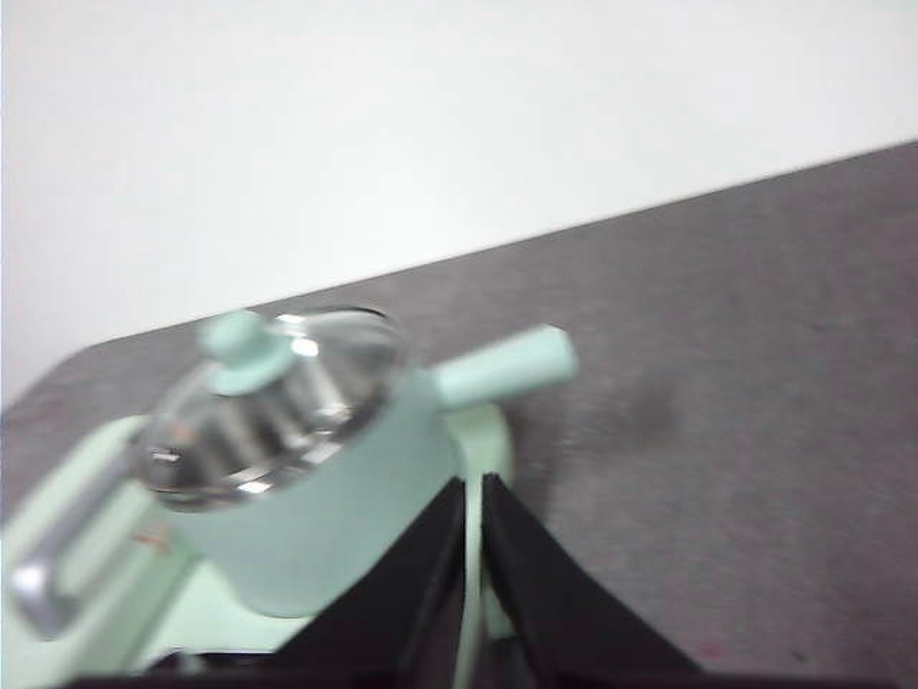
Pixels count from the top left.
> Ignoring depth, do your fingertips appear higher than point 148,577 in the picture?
yes
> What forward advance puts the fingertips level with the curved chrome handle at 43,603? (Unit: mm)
~153 mm
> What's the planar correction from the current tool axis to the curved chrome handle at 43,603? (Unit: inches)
left 8.5 in and down 6.6 in
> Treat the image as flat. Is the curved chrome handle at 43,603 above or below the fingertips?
below
